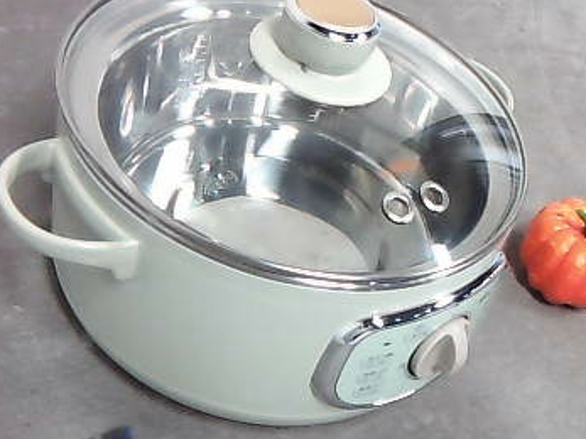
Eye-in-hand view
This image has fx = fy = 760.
How far apart, point to point, are the spot at (x=122, y=262) and the spot at (x=2, y=93)?
1: 28.9 centimeters
2: 16.0 centimeters
3: 8.9 centimeters
1
Judging from the image, how far is the spot at (x=330, y=58) from the spot at (x=281, y=56)? Measure in cm.
2.6 centimeters.
distance from camera to the spot at (x=93, y=183)?
1: 21.6 centimeters
2: 35.1 centimeters
2
Compute the depth of the spot at (x=355, y=419) in camera coordinates.
1: 43.9 centimeters
2: 29.6 centimeters
1
What's farther from the viewpoint: the spot at (x=151, y=46) or the spot at (x=122, y=262)?
1: the spot at (x=151, y=46)
2: the spot at (x=122, y=262)
1
Is the spot at (x=330, y=58) or the spot at (x=2, y=93) the nearer one?
1: the spot at (x=330, y=58)
2: the spot at (x=2, y=93)
1
